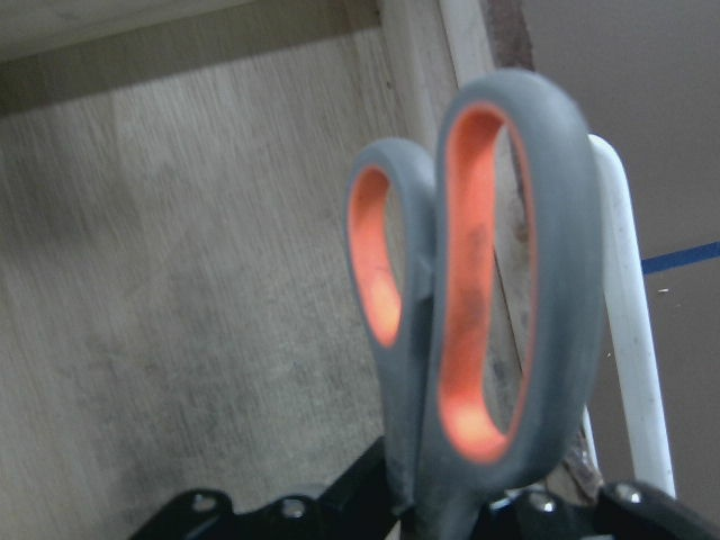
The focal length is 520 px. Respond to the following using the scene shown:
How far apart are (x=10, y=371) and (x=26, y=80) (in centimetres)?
10.3

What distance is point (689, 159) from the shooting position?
0.318m

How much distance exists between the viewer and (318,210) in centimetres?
19.3

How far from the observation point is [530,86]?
68 mm

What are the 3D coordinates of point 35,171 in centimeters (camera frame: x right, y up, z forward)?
(-11.3, 3.5, 18.1)

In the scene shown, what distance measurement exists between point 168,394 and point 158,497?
0.042 metres

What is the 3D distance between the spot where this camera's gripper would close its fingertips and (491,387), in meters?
0.038

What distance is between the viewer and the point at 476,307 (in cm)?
8.9

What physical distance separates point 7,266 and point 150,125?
2.79 inches

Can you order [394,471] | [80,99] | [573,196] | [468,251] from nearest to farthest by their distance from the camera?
[573,196] → [468,251] → [394,471] → [80,99]

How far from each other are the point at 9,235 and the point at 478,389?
172 millimetres

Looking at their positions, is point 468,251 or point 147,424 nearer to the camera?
point 468,251

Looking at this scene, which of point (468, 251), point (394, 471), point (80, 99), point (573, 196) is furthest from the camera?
point (80, 99)

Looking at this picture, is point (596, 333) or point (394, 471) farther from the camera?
point (394, 471)

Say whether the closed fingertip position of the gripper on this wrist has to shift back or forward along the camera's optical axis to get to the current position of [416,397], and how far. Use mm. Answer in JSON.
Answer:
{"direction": "back", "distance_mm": 56}

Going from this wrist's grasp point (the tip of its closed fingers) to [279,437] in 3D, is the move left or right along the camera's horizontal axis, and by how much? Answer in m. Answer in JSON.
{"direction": "left", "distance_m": 0.044}

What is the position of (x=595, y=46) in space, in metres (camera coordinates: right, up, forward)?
(0.137, 0.132, 0.306)

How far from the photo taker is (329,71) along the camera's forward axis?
0.612ft

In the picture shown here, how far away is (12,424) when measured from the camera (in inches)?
7.51

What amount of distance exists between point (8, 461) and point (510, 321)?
189 mm

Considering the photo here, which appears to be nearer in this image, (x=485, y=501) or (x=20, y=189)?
(x=485, y=501)

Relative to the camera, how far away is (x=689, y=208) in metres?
0.323

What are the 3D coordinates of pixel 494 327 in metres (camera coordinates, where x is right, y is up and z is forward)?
(0.043, -0.018, 0.168)

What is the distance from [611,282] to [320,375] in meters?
0.108

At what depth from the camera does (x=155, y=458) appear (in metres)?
0.198

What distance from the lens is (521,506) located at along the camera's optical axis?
0.356 ft

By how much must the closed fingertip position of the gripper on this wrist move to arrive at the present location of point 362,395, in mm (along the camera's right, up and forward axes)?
(-12, 10, 43)
